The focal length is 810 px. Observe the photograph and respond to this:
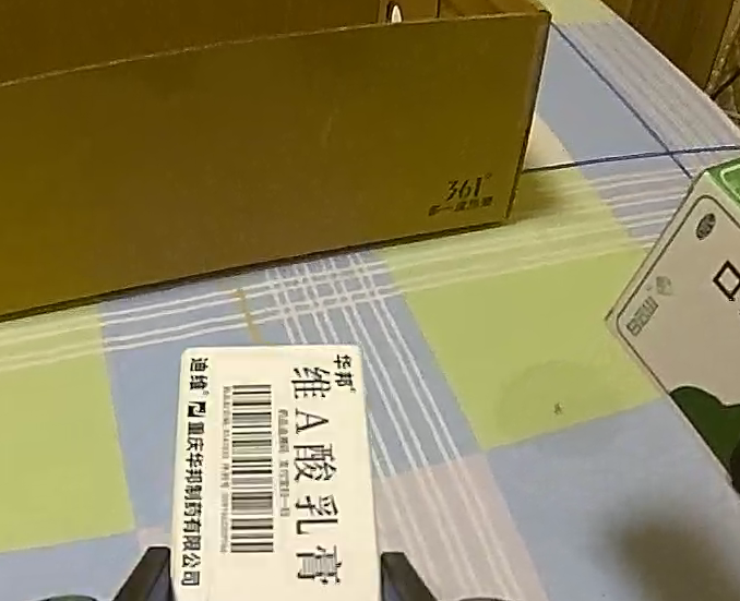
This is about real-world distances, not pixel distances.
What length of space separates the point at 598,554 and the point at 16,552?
9.29 inches

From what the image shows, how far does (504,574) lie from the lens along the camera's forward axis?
0.998ft

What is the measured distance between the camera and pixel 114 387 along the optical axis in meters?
0.356

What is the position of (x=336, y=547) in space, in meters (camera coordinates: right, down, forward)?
(-0.006, 0.045, 0.144)

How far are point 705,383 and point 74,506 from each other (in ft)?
0.810

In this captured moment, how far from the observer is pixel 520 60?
37.2 centimetres

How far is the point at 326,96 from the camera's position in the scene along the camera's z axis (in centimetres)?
35.0

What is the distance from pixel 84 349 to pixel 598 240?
0.284m

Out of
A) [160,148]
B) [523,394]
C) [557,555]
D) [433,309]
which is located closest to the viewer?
[557,555]

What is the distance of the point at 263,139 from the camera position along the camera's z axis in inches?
14.00

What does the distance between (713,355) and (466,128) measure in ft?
0.777

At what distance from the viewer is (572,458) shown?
34.7 cm

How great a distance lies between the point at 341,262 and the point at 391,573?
297mm

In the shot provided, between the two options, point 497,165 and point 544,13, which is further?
point 497,165

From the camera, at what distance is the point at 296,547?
5.64 inches

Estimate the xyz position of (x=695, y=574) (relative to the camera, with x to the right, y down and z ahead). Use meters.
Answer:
(0.139, 0.110, 0.308)

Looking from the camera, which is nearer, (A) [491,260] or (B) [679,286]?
(B) [679,286]

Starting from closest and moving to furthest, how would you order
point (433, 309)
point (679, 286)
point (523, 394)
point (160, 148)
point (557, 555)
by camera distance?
point (679, 286) → point (557, 555) → point (160, 148) → point (523, 394) → point (433, 309)

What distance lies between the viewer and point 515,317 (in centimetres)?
40.5

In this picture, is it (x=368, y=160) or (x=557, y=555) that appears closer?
(x=557, y=555)

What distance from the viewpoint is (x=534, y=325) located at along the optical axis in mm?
402

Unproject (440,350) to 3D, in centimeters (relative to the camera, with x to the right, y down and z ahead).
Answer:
(3.3, 2.3, 38.6)

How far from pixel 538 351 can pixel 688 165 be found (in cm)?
21.7
